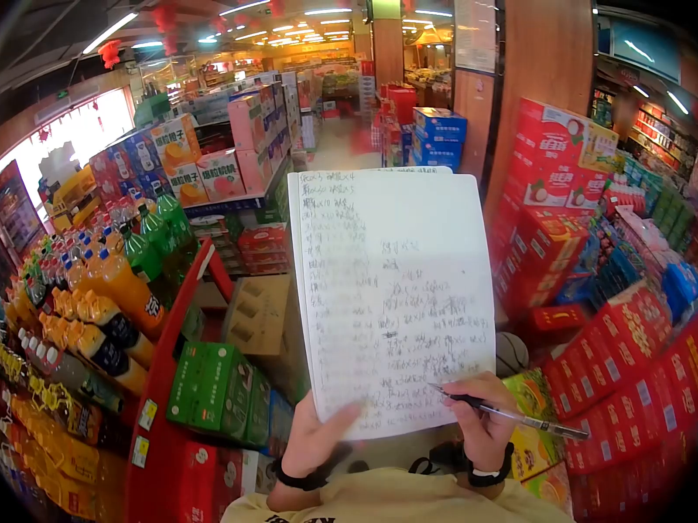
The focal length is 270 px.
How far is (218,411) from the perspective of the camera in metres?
0.568

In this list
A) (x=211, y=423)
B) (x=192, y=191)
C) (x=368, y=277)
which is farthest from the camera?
(x=192, y=191)

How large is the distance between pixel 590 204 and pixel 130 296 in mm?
1871

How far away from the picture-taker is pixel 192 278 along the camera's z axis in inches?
32.36

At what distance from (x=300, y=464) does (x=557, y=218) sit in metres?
1.201

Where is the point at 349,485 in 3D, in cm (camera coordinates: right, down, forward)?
(0.0, 37.1, 32.8)

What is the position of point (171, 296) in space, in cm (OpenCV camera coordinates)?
(-63.6, 13.0, 80.2)

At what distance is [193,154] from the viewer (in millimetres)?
1444

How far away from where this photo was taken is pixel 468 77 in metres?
0.978

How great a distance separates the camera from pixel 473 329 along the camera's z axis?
239 millimetres

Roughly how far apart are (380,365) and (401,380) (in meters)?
0.029

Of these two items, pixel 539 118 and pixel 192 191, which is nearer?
pixel 539 118

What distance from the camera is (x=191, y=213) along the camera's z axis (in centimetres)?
178.6

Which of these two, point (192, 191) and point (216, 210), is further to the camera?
point (216, 210)

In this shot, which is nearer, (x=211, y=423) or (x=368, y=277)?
(x=368, y=277)

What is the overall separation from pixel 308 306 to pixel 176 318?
0.725 metres

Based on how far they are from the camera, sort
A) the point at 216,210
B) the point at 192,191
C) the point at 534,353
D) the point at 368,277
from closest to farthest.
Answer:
1. the point at 368,277
2. the point at 534,353
3. the point at 192,191
4. the point at 216,210

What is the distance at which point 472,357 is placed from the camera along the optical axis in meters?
0.235

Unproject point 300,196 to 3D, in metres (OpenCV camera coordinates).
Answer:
(-0.042, -0.056, 0.225)

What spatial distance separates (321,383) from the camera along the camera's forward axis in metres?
0.224

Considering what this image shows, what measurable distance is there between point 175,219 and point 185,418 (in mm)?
669

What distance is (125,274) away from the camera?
54.6 cm

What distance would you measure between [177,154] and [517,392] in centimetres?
214.5
